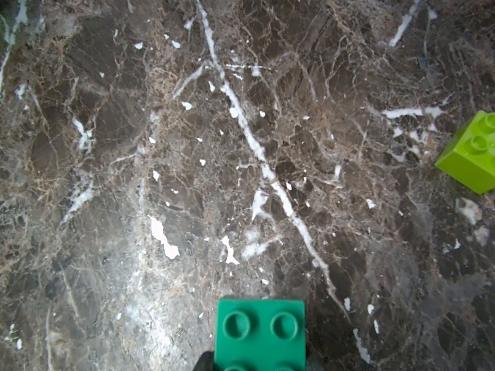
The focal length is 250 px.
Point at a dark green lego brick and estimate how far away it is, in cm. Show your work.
Position in the image: (261, 335)
Opposite edges: (214, 366), (305, 366)
Apparent size = 305 - 214 = 91 px
Physical size ~ 3.0 cm
Depth = focal length * physical size / apparent size = 250 * 3.0 / 91 = 8.2 cm
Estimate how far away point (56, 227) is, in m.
0.169
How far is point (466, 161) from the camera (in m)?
0.142
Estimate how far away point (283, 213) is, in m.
0.160
